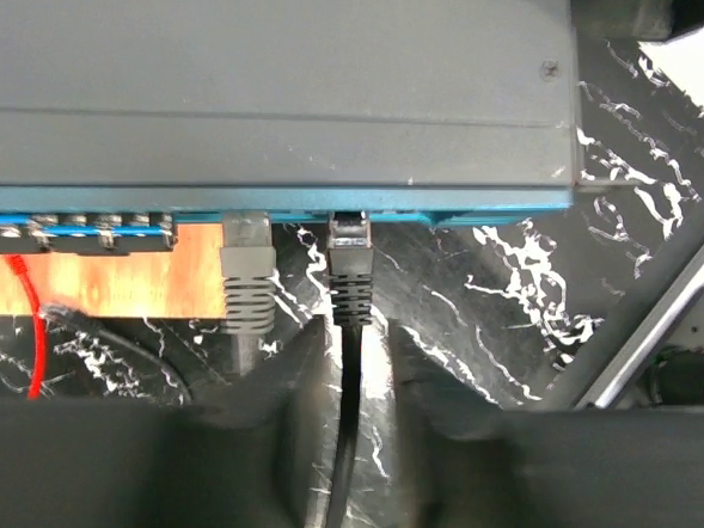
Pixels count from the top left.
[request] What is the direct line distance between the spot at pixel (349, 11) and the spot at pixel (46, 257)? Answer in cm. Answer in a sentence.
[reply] The spot at pixel (46, 257) lies at a distance from the spot at pixel (349, 11) of about 35.8 cm.
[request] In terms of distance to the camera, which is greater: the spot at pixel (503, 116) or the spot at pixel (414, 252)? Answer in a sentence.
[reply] Looking at the spot at pixel (503, 116) and the spot at pixel (414, 252), the one further back is the spot at pixel (414, 252).
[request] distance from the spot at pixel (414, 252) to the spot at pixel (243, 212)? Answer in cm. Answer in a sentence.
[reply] Measured point to point, the spot at pixel (414, 252) and the spot at pixel (243, 212) are 31.6 cm apart.
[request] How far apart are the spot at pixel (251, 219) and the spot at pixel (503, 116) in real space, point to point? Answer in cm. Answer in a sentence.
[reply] The spot at pixel (503, 116) lies at a distance from the spot at pixel (251, 219) of about 6.7 cm.
